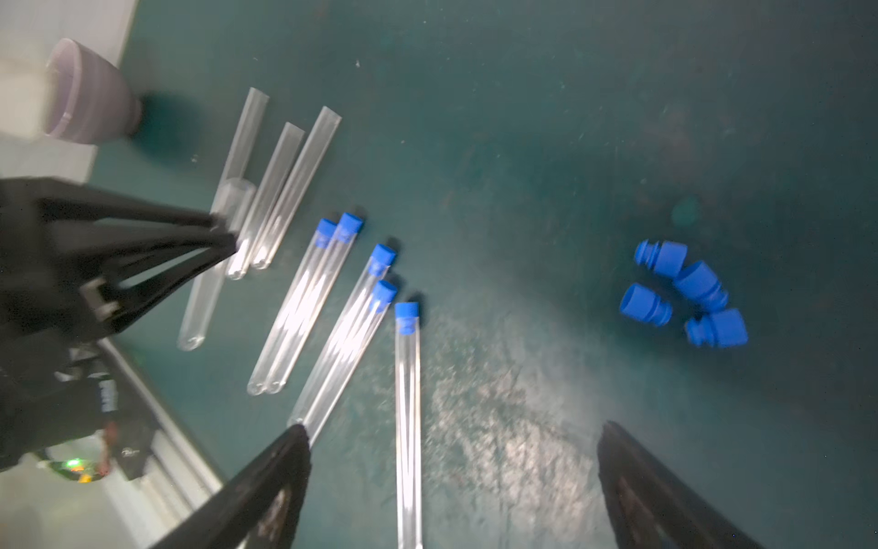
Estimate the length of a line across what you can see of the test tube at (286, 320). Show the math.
Physical size ≈ 16.7 cm
Endpoints: (254, 395), (330, 221)
Size in the image = sqrt((330 - 254)^2 + (395 - 221)^2) = 190 px
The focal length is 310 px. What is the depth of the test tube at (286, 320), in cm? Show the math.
Distance = focal length * physical size / size in the image = 310 * 16.7 / 190 = 27.2 cm
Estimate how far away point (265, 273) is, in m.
0.292
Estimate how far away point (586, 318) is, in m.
0.178
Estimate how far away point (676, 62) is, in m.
0.172
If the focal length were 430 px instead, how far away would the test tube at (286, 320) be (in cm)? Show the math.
Distance = focal length * physical size / size in the image = 430 * 16.7 / 190 = 37.8 cm
